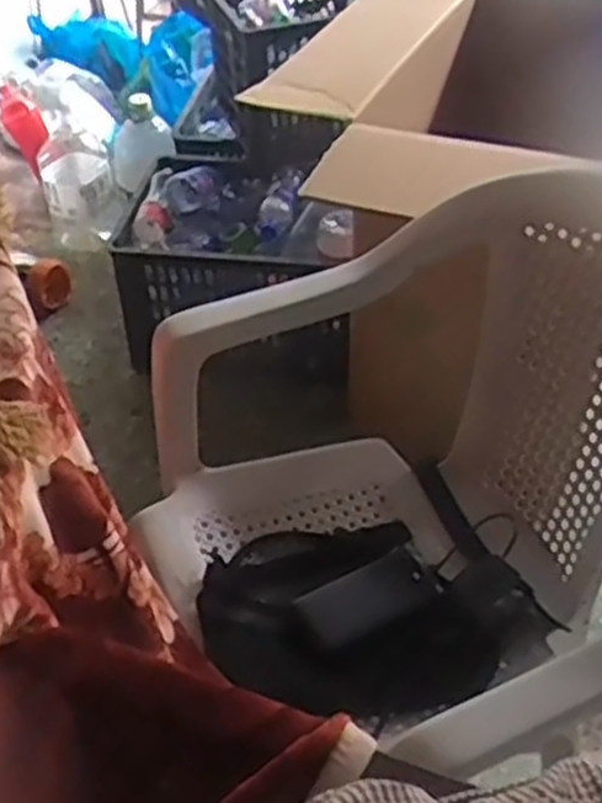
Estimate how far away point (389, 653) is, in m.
0.915
